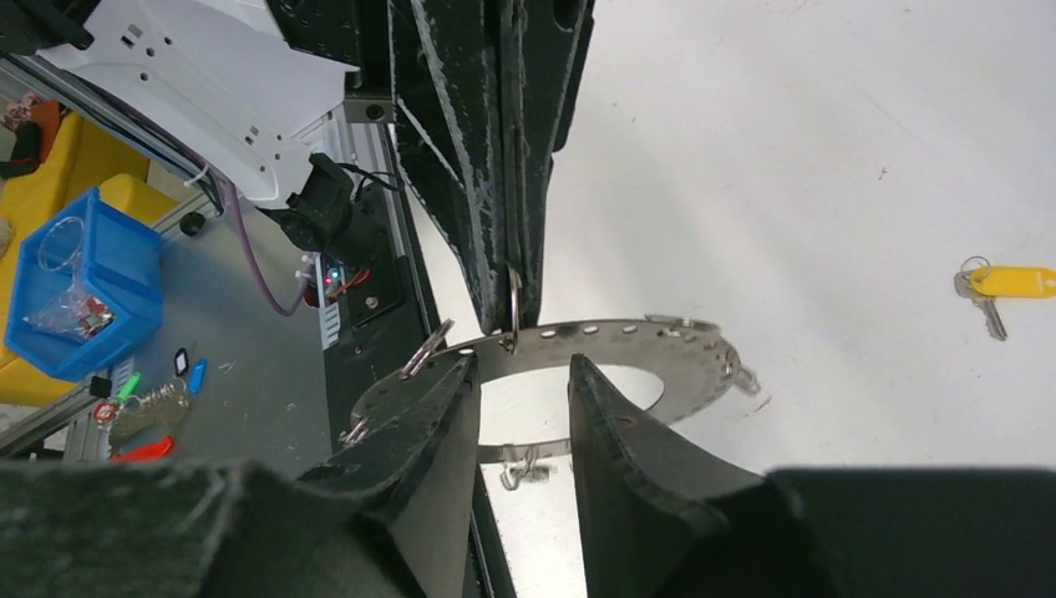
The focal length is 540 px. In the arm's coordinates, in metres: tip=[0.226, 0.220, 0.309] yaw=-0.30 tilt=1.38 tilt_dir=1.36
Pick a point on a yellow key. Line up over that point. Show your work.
Yellow key: pixel (999, 280)
Going straight down, the gripper lands at: (524, 368)
Offset right in the picture ≈ 0.221 m
Offset up in the picture ≈ 0.128 m
Picture right, in the arm's axes = (cos(yaw), sin(yaw)) = (cos(-0.30), sin(-0.30)) = (0.955, -0.296)
Picture up, in the arm's axes = (-sin(yaw), cos(yaw)) = (0.296, 0.955)
Move = offset right × picture right + offset up × picture up = 0.221 × (0.955, -0.296) + 0.128 × (0.296, 0.955) = (0.249, 0.057) m
Goal = tip + move = (0.226, 0.220) + (0.249, 0.057) = (0.475, 0.277) m
Length of the move = √(0.249² + 0.057²) = 0.255 m
Lined up before moving (within 0.02 m)? 0.255 ≥ 0.02, so no
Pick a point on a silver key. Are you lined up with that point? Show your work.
Silver key: pixel (961, 283)
Going straight down, the gripper lands at: (524, 368)
Offset right in the picture ≈ 0.203 m
Offset up in the picture ≈ 0.133 m
Picture right, in the arm's axes = (cos(yaw), sin(yaw)) = (cos(-0.30), sin(-0.30)) = (0.955, -0.296)
Picture up, in the arm's axes = (-sin(yaw), cos(yaw)) = (0.296, 0.955)
Move = offset right × picture right + offset up × picture up = 0.203 × (0.955, -0.296) + 0.133 × (0.296, 0.955) = (0.233, 0.067) m
Goal = tip + move = (0.226, 0.220) + (0.233, 0.067) = (0.459, 0.287) m
Length of the move = √(0.233² + 0.067²) = 0.242 m
Lined up (within 0.02 m)? 0.242 ≥ 0.02, so no
